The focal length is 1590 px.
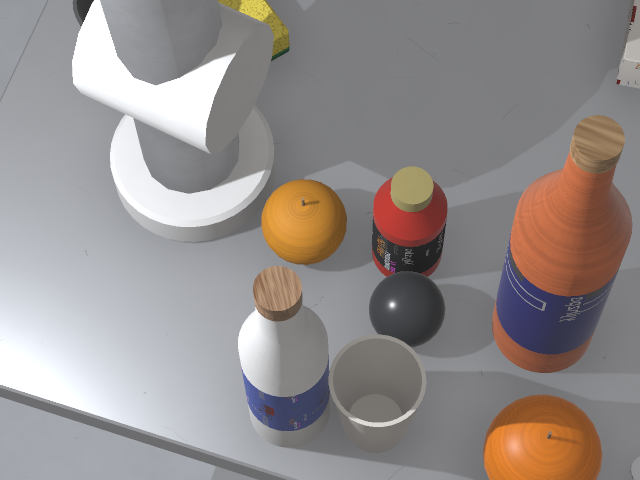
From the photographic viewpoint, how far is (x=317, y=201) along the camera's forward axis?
1.185 meters

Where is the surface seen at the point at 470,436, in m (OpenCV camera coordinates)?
(0.111, 0.144, 1.169)

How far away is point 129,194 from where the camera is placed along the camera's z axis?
1217mm

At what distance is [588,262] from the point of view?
1.013m

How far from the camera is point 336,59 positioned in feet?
4.278

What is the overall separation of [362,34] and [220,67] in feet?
0.939

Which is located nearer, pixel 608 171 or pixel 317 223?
pixel 608 171

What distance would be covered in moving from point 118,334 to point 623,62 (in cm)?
44.9

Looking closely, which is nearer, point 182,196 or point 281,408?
point 281,408

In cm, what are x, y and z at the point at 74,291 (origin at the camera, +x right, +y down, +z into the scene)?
(-18.9, 4.0, 122.2)

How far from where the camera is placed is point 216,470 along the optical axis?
2087 millimetres

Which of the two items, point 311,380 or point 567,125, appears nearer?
point 311,380

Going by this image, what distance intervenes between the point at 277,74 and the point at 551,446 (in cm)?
39.8

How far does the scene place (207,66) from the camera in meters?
1.054

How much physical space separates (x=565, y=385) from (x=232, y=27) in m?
0.367

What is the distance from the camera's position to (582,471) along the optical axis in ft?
3.577

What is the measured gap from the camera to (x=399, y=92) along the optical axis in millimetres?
1290

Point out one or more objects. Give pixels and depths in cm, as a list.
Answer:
- cup (376, 390): 117.4 cm
